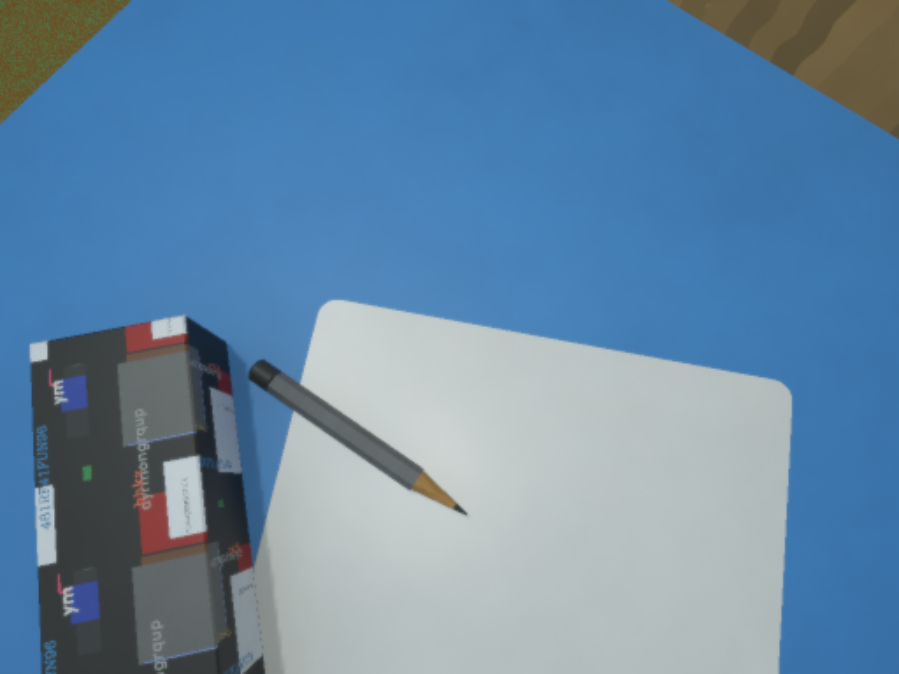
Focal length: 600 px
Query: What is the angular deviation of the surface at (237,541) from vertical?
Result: 0 deg
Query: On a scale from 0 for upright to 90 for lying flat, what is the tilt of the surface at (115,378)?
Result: 90 deg
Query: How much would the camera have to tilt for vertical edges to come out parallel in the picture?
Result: 76 deg
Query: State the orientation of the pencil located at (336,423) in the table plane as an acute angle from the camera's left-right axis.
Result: 34 deg
